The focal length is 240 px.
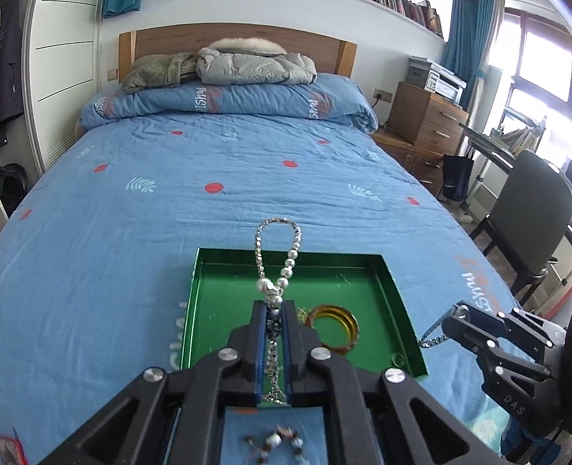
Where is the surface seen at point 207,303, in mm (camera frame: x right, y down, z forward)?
(-105, 95, 304)

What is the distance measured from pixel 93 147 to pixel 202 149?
1.480ft

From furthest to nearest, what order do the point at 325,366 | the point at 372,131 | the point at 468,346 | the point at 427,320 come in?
the point at 372,131 → the point at 427,320 → the point at 468,346 → the point at 325,366

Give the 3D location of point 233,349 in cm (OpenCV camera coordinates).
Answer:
(-1.9, 4.2, 7.9)

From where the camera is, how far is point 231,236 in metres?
0.41

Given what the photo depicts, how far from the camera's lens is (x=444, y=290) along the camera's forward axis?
15.63 inches

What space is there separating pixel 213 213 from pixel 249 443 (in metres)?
0.39

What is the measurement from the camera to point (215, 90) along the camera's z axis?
36.93 inches

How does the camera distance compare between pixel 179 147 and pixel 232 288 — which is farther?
pixel 179 147

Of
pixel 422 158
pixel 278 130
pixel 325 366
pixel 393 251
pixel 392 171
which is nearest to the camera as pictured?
pixel 325 366

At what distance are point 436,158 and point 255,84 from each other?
1429 mm

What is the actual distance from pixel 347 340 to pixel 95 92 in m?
1.97

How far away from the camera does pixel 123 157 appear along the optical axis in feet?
1.91

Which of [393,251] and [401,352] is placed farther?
[393,251]

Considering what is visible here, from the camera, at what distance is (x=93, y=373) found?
0.613 feet

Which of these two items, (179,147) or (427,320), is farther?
(179,147)

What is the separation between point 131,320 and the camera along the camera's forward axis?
0.26m

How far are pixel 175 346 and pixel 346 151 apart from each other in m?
0.84

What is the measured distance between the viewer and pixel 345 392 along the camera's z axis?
58mm

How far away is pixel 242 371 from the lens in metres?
0.07

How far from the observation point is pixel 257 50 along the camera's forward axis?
38.22 inches

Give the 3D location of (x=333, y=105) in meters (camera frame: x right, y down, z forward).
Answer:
(0.248, -0.649, 1.101)

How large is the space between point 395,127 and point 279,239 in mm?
1724
